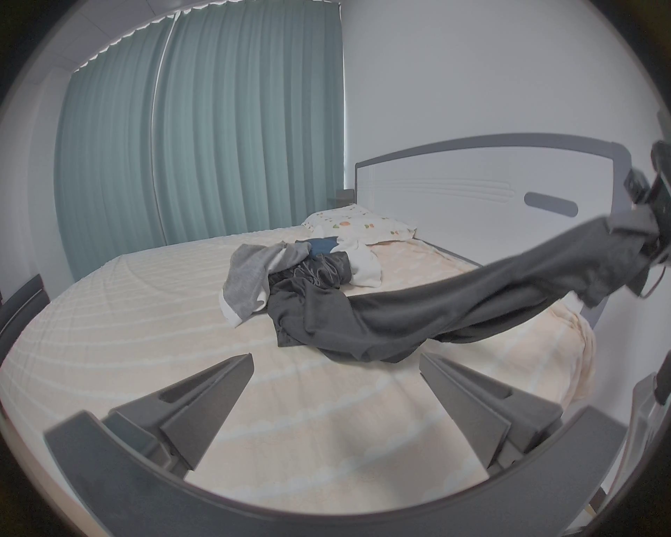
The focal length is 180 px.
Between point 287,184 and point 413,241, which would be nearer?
point 413,241

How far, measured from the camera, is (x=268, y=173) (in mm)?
1394

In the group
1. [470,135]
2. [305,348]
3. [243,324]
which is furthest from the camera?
[470,135]

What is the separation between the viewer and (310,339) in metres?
0.281

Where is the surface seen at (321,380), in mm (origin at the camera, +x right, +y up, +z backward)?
(-19, -162, -235)

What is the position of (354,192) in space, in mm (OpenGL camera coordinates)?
(158, 601, -1374)

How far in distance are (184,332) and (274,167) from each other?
1485 mm

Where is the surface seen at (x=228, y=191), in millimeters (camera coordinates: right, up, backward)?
(-893, 646, -1336)

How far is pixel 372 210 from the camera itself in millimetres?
1169

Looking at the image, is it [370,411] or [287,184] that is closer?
[370,411]

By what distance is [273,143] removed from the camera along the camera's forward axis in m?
1.301

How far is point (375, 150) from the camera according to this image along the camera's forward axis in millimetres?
1028

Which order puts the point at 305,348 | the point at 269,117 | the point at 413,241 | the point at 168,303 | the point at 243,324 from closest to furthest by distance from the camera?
the point at 305,348, the point at 243,324, the point at 168,303, the point at 413,241, the point at 269,117

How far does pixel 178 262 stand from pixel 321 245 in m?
0.722

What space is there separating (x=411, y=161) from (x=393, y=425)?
0.937m

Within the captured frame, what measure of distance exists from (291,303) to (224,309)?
163 mm

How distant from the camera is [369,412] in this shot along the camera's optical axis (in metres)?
0.188

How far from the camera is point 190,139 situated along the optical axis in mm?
1048

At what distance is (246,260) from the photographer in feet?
1.398

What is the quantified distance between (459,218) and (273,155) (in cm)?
146.4

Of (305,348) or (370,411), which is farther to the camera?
(305,348)

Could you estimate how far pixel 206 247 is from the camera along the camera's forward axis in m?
0.903

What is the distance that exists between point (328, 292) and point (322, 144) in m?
1.590
